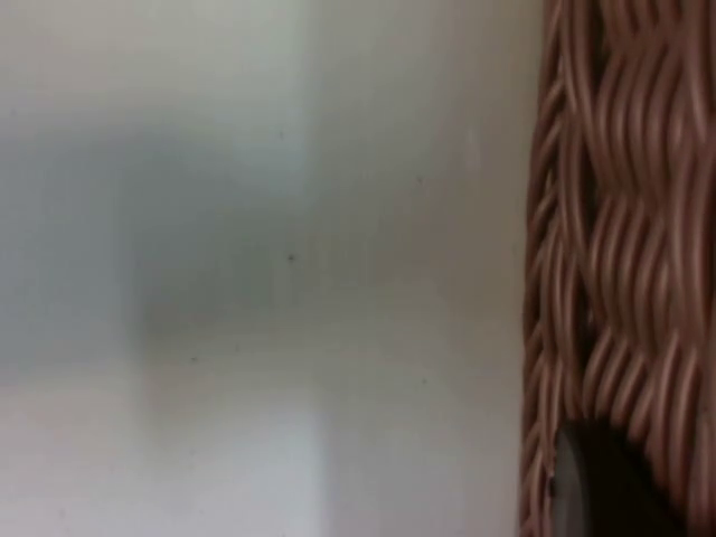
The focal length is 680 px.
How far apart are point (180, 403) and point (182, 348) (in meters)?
0.010

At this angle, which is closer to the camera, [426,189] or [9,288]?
[9,288]

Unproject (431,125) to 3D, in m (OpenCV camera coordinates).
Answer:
(0.013, -0.030, 0.131)

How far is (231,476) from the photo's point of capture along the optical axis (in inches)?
5.15

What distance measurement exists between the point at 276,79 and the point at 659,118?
0.061 m

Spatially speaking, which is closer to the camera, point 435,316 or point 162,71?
point 162,71

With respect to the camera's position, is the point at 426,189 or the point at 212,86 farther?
the point at 426,189

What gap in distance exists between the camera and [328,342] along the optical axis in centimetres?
13.3

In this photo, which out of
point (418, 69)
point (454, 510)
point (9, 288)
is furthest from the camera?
point (454, 510)

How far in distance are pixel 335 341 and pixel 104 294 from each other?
4.3 centimetres

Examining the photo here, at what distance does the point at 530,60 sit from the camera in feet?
0.450

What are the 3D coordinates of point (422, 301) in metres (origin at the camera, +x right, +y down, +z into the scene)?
(0.012, 0.004, 0.140)

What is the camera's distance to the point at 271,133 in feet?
0.390

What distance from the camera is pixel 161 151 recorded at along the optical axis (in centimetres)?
11.2

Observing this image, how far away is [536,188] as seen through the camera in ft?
0.441

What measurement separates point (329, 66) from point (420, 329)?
0.180ft

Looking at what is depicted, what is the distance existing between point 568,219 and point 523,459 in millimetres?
60

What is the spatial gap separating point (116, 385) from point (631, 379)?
0.275 feet

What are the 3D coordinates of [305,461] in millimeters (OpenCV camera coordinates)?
(-11, 36, 137)

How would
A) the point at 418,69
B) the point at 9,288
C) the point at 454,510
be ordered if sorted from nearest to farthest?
the point at 9,288
the point at 418,69
the point at 454,510

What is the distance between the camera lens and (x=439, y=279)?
0.461 ft

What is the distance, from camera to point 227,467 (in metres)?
0.130

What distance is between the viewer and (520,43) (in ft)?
0.444
